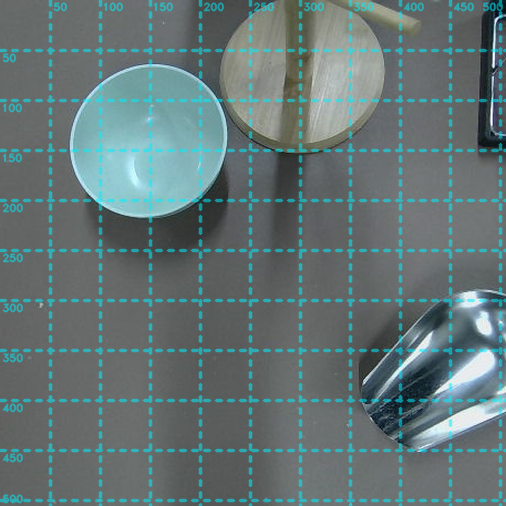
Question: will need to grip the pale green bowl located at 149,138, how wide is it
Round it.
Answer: ~13 centimeters.

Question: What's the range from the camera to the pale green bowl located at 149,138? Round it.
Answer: ~48 centimeters.

